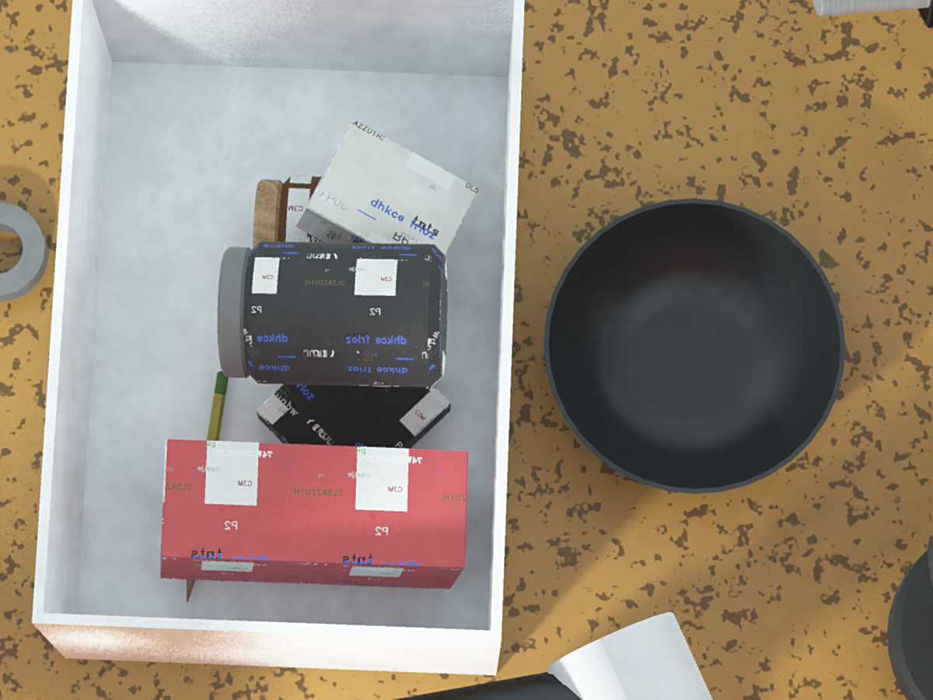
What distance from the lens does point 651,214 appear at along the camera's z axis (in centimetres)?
203.2

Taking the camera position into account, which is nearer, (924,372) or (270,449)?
(270,449)

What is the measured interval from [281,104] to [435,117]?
0.318 feet

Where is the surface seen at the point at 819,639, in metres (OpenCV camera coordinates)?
(0.213, 0.175, 2.032)

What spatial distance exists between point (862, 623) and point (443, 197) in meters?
0.364

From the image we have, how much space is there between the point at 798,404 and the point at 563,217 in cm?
18.9

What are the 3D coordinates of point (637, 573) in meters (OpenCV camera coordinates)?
(0.104, 0.136, 2.039)

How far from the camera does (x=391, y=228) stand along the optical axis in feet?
6.438

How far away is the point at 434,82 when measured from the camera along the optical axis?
2.099 m

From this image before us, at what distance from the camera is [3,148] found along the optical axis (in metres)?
2.091

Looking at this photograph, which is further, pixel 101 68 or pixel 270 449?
pixel 101 68

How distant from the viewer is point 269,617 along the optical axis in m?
2.029

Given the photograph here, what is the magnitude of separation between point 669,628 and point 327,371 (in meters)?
0.476

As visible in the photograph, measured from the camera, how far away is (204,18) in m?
2.004

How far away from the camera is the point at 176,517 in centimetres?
190.8

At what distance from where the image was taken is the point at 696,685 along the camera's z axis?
1468 millimetres

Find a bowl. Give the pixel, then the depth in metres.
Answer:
[694, 346], 2.064 metres
